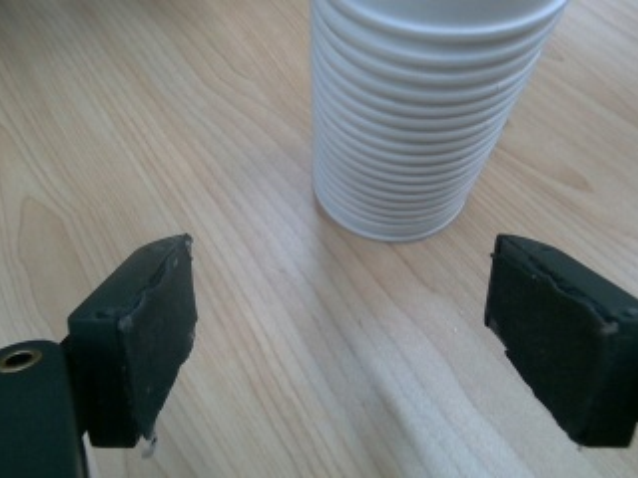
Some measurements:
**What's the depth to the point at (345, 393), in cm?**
The point at (345, 393) sits about 15.9 centimetres away.

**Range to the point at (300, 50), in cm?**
Close to 25.3 centimetres.

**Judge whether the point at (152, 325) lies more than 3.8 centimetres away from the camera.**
Yes.

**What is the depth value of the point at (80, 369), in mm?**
I'd estimate 67 millimetres.

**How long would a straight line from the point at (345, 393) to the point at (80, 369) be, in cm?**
About 11.0 centimetres.

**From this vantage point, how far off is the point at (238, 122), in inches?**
Roughly 8.9 inches from the viewpoint.

